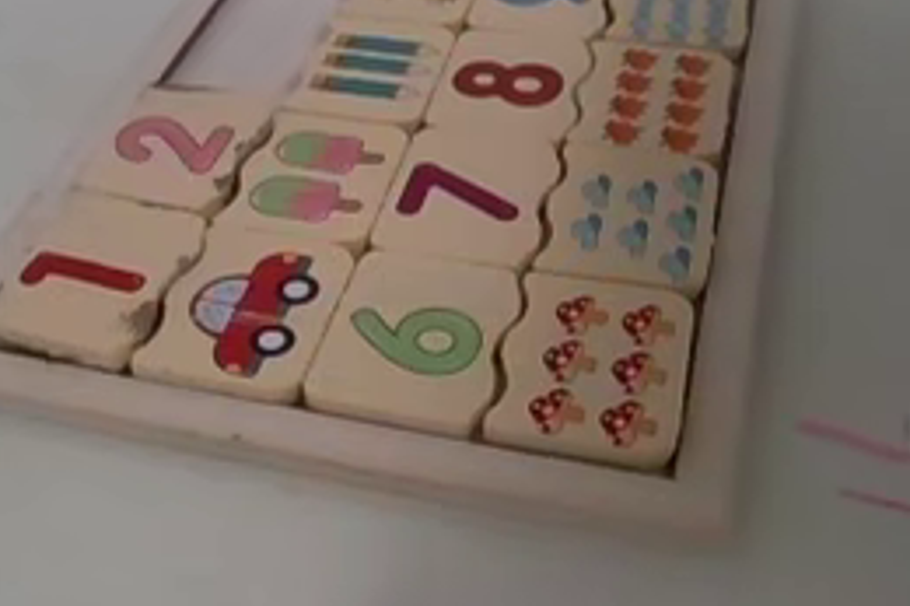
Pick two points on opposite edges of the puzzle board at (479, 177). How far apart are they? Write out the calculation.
Physical size ~ 12.6 cm
Opposite edges: (100, 121), (768, 221)
Size in the image = sqrt((768 - 100)**2 + (221 - 121)**2) = 675 px
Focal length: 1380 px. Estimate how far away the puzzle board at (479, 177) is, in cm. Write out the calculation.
Depth = focal length * physical size / size in the image = 1380 * 12.6 / 675 = 25.8 cm
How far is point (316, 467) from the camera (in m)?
0.20
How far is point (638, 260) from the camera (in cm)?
23.1
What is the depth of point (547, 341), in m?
0.22
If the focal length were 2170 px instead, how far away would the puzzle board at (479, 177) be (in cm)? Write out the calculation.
Depth = focal length * physical size / size in the image = 2170 * 12.6 / 675 = 40.5 cm
